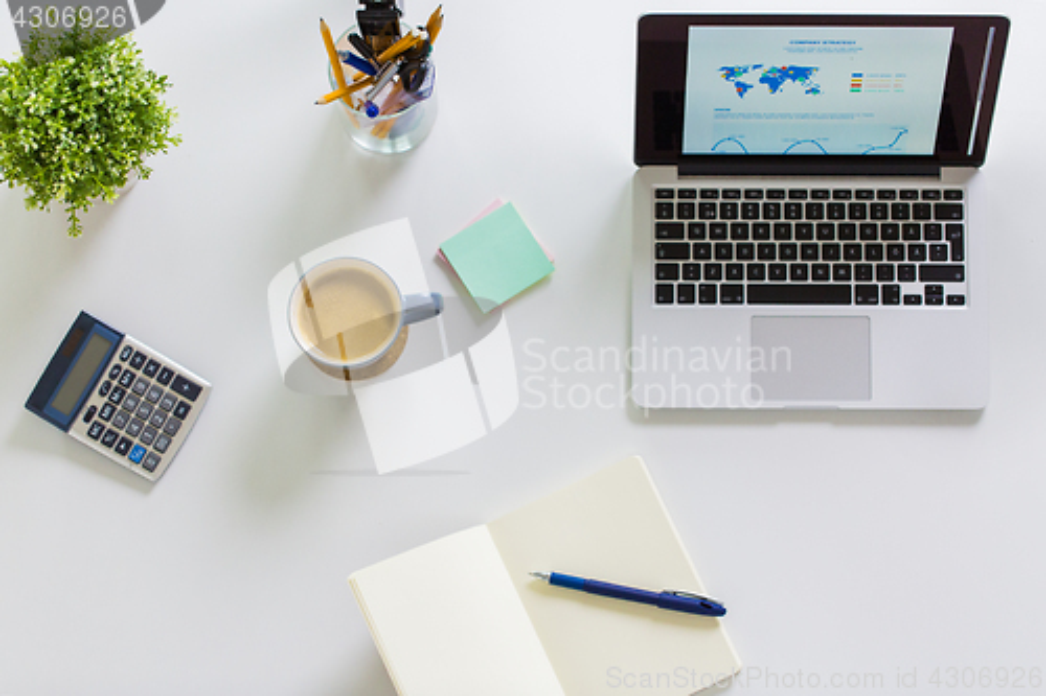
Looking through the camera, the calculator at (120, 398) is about 90 centimeters away.
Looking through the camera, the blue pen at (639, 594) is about 88 centimeters away.
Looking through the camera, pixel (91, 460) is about 92 centimeters away.
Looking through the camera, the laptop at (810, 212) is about 90 centimeters away.
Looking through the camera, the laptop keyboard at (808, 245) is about 90 centimeters away.
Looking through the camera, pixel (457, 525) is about 91 centimeters away.
